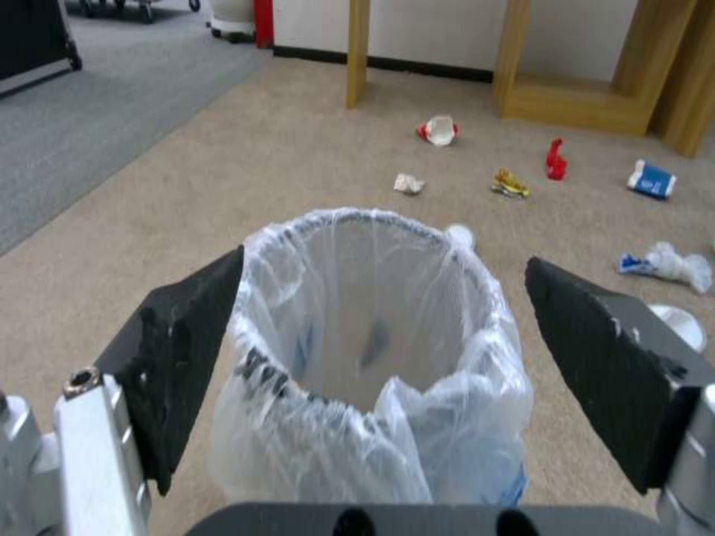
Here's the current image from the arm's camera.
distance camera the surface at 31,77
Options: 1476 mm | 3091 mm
1476 mm
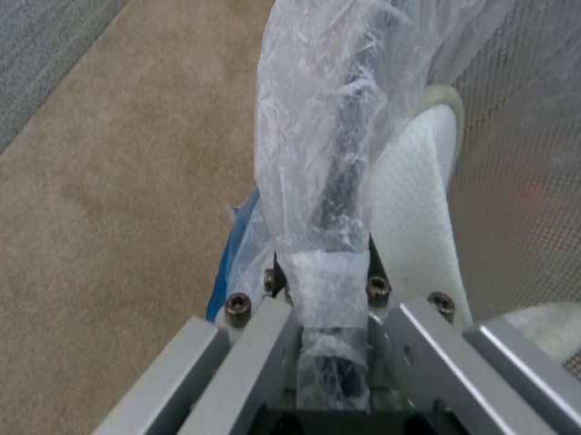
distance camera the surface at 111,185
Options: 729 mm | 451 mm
451 mm
